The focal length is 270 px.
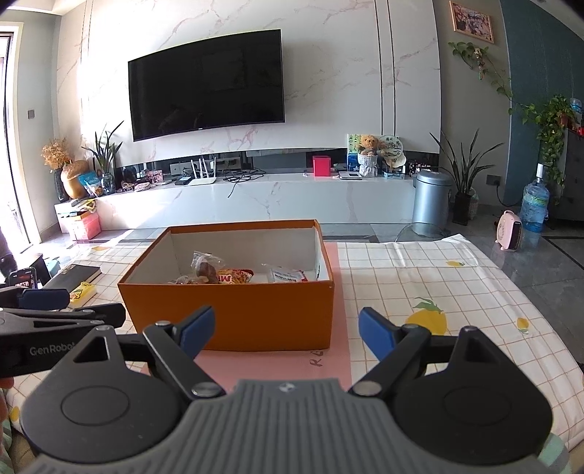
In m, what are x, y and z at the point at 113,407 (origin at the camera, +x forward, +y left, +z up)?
(0.043, 0.039, -0.036)

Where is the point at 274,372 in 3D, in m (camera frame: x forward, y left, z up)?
(0.331, 0.020, -0.165)

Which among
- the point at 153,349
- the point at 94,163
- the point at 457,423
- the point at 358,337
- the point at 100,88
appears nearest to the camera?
the point at 457,423

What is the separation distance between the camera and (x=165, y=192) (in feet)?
5.934

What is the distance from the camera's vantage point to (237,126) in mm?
1823

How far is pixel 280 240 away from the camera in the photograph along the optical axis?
51.9 cm

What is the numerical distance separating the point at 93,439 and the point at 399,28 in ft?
7.454

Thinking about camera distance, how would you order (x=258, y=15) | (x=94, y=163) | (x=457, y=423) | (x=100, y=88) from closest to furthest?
1. (x=457, y=423)
2. (x=258, y=15)
3. (x=100, y=88)
4. (x=94, y=163)

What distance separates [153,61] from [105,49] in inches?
26.54

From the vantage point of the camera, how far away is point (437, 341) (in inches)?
3.30

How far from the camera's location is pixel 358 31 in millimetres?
1440

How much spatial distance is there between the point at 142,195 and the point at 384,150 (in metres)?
1.802

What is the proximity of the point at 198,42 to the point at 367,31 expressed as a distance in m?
1.191

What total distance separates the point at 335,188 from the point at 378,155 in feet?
1.375

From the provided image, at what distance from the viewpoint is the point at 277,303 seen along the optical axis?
1.071 feet

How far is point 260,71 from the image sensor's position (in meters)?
1.547

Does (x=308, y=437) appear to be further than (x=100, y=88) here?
No

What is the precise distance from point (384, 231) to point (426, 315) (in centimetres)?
137.9

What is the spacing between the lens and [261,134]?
1.846m

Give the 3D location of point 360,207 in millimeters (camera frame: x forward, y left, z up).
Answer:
(1793, -482, 263)

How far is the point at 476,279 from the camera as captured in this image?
48.1 cm

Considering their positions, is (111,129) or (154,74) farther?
(111,129)

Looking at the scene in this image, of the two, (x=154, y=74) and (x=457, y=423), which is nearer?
(x=457, y=423)
